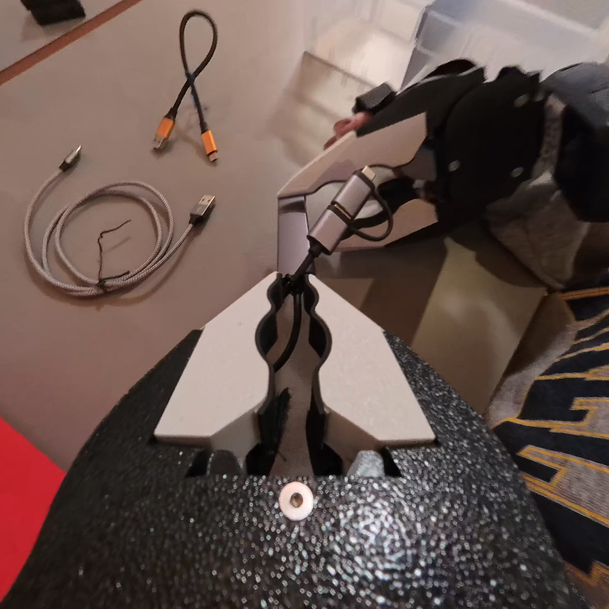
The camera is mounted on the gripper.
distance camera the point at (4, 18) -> approximately 0.34 m
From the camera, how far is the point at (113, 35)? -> approximately 0.34 m
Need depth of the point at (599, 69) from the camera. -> approximately 0.15 m
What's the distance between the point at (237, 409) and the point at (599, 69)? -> approximately 0.23 m
